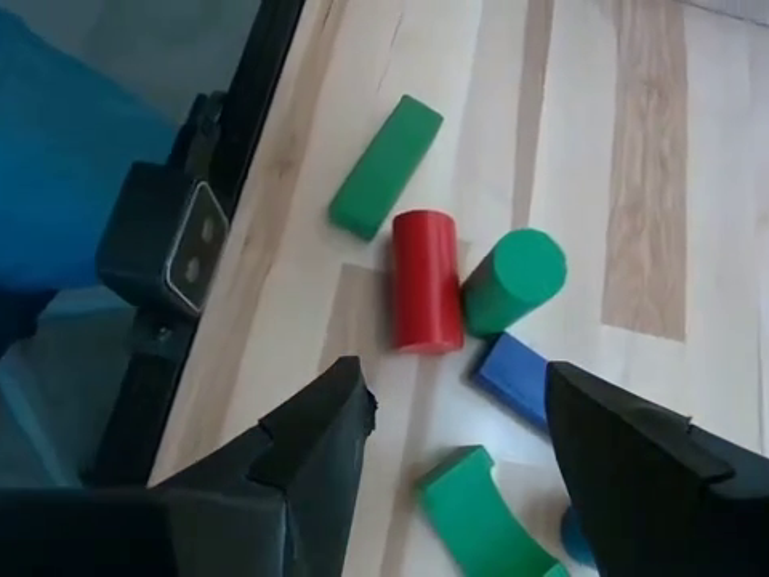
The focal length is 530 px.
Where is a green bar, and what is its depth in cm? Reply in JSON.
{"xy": [388, 165], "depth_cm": 24.9}
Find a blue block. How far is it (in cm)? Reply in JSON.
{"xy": [519, 380], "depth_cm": 22.7}
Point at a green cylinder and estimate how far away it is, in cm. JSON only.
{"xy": [513, 281], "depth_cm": 19.2}
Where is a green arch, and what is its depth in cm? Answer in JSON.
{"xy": [481, 505], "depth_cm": 21.2}
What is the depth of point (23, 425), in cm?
80.8
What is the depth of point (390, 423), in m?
0.226
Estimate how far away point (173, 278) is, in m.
0.182
